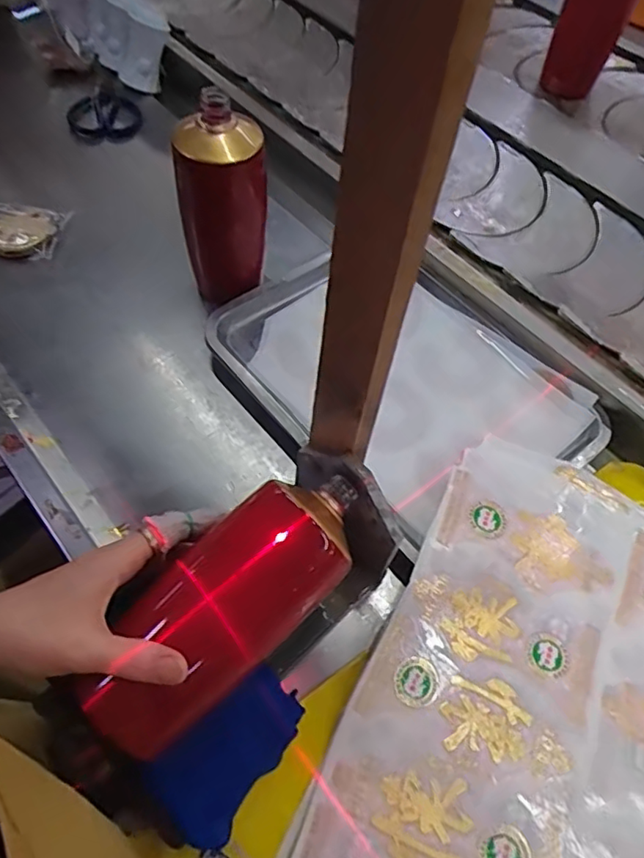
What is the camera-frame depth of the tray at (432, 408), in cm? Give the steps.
Edges: (207, 324), (608, 441)
Physical size across the view ≈ 40.5 cm
Size in the image = √((608 - 207)² + (441 - 324)²) = 418 px
Focal length ≈ 580 px
Depth = focal length × physical size / size in the image = 580 × 40.5 / 418 = 56.2 cm
